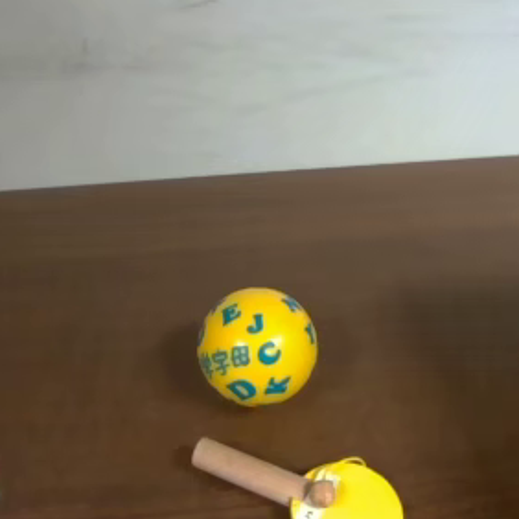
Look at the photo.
Query: Is the yellow lettered ball narrow enough for a 4.5 centimeters grip? (yes/no)
Result: no
Query: Hey, the place where the wooden handle near 280,486 is: how would the yellow lettered ball near 256,341 have to move to get there, in the camera's left/right, up/down and forward/back?
Result: 1.2 centimeters right / 6.0 centimeters down / 4.5 centimeters back
